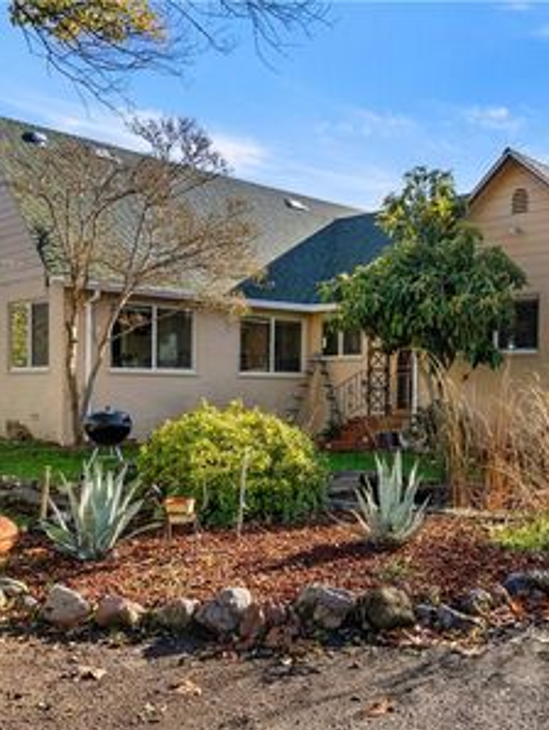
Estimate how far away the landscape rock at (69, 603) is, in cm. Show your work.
Edge pixels: (42, 607), (91, 607)
True span ≈ 29.8 cm
Span in pixels = 91 − 42 = 49 px
Focal length ≈ 800 px
Depth = focal length × true span / span in pixels = 800 × 29.8 / 49 = 486.5 cm
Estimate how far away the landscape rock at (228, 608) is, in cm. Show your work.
Edge pixels: (237, 586), (210, 632)
True span ≈ 31.3 cm
Span in pixels = √((237 − 210)² + (632 − 586)²) = 53 px
Depth = focal length × true span / span in pixels = 800 × 31.3 / 53 = 472.5 cm
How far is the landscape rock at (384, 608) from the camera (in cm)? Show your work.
Edge pixels: (358, 609), (414, 609)
True span ≈ 33.0 cm
Span in pixels = 414 − 358 = 56 px
Depth = focal length × true span / span in pixels = 800 × 33.0 / 56 = 471.4 cm
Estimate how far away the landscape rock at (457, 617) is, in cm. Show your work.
Edge pixels: (434, 610), (480, 628)
True span ≈ 29.3 cm
Span in pixels = √((480 − 434)² + (628 − 610)²) = 49 px
Depth = focal length × true span / span in pixels = 800 × 29.3 / 49 = 478.4 cm
